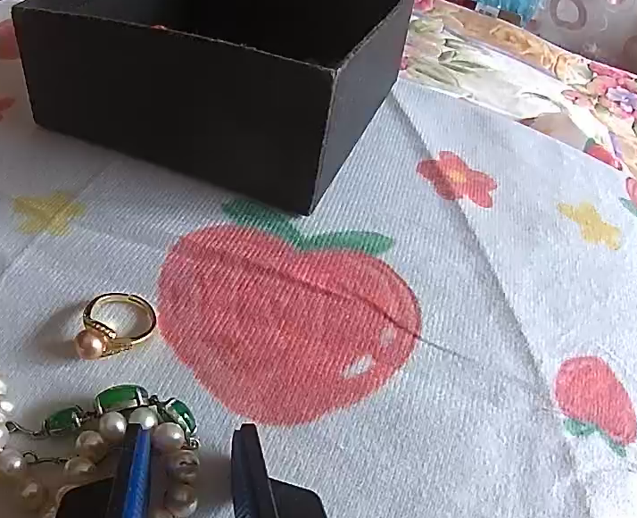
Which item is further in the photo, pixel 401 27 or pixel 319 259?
pixel 401 27

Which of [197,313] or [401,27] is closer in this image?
[197,313]

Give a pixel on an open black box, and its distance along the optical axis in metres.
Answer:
(212, 65), 0.160 metres

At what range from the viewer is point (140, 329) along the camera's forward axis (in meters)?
0.14

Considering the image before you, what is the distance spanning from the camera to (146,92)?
176mm

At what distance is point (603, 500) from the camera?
0.13 m

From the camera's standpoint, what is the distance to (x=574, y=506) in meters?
0.13

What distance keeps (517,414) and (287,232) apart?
0.09 m

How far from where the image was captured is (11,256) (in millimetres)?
155

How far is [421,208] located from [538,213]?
0.06m

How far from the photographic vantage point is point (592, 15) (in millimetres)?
1652

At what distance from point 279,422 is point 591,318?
4.81 inches

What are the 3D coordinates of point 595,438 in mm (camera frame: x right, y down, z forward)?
(88, 51, 147)

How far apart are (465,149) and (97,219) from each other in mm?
162

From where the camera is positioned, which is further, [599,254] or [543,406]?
[599,254]

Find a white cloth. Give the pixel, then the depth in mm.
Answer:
[507, 279], 187 mm

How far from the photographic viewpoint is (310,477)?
0.409ft

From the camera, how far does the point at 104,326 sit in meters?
0.14

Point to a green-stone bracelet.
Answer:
[119, 405]

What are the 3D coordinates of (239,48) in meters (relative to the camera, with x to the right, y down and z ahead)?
(-0.021, -0.062, 0.153)
